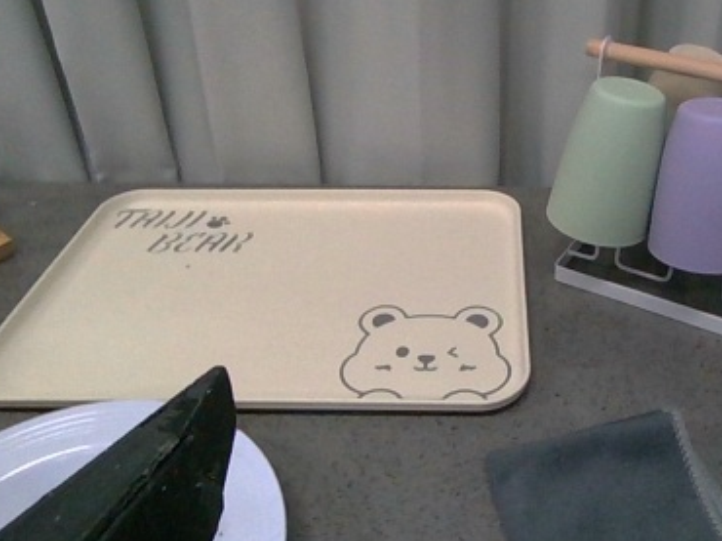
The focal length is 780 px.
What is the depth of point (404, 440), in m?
0.483
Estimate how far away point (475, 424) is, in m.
0.494
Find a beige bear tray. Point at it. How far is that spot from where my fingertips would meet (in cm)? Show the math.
Where the fingertips would meet: at (536, 387), depth ≈ 10.0 cm
Beige bear tray: at (338, 299), depth ≈ 60.5 cm
Ahead = object depth - fingertip depth = 60.5 - 10.0 = 50.5 cm
Right of the fingertips ≈ -11.4 cm
Down from the fingertips ≈ 4.5 cm
Total distance = sqrt(ahead^2 + right^2 + down^2) = sqrt(50.5^2 + (-11.4)^2 + 4.5^2) = 52.0 cm
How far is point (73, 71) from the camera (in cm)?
70.2
